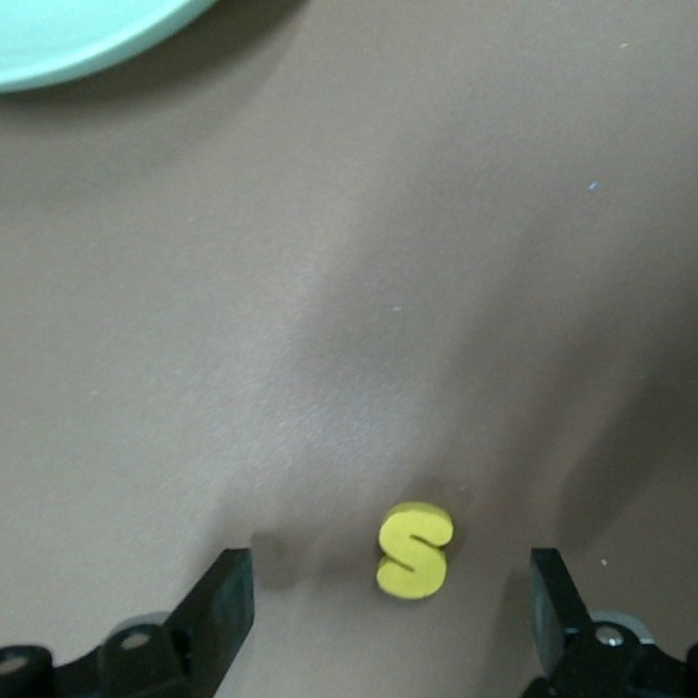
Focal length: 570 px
> lateral/vertical alignment correction for the blue plate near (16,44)
10.3 cm left, 14.8 cm up
> Along the viewing direction, how far away is the blue plate?
15.5 cm
